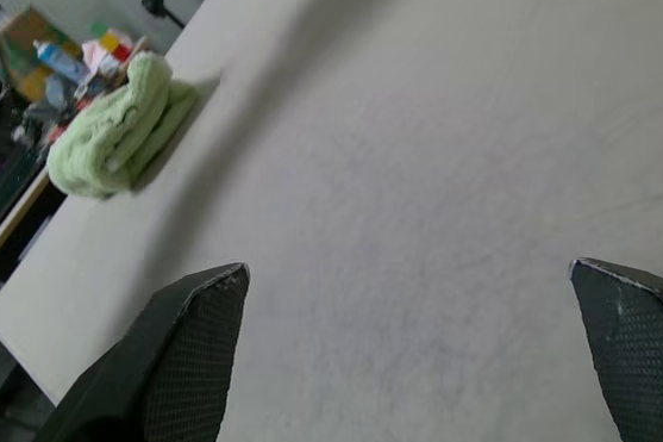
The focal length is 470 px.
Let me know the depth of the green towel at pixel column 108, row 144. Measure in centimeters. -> It's roughly 45.1 centimeters from the lens.
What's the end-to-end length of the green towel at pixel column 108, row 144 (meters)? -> 0.176 meters, roughly.
